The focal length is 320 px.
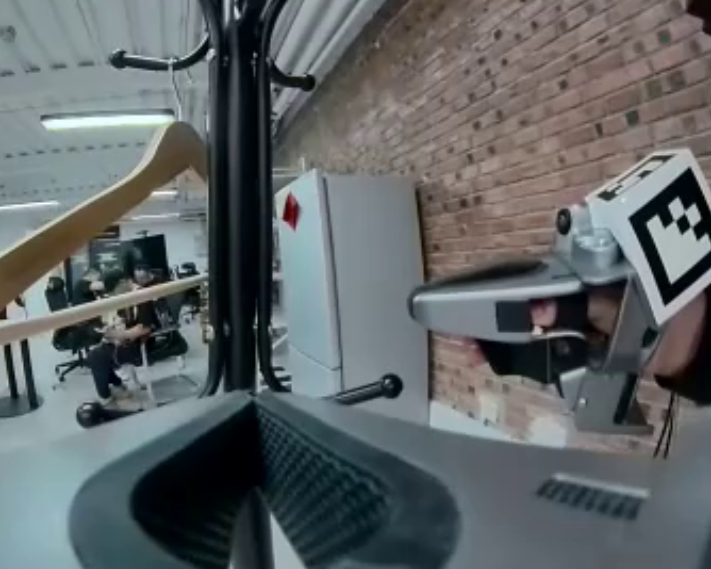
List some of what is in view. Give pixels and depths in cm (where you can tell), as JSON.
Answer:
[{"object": "rack", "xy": [243, 128], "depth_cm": 23.3}, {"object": "hanger", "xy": [30, 261]}]

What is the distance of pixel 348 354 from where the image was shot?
142.5cm

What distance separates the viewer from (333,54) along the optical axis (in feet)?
6.41

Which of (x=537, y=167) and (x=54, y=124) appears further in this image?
(x=54, y=124)

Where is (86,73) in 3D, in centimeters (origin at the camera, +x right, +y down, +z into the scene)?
(-216.0, -179.5, 169.4)

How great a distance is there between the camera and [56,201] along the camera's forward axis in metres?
3.07

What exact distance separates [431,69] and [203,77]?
2158 millimetres

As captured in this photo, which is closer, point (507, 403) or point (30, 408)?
point (507, 403)

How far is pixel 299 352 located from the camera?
5.497ft

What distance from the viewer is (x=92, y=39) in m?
1.43

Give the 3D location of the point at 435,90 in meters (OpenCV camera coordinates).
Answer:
(0.427, -0.898, 1.419)

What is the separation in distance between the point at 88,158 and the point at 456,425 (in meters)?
4.94

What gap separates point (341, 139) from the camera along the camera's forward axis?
2.21m

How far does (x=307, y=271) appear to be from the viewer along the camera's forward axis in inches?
58.44

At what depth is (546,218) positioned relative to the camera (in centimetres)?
113.8

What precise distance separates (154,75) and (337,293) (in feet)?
8.29

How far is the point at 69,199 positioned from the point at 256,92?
4.99 m

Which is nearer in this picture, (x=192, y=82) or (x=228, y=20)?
(x=228, y=20)
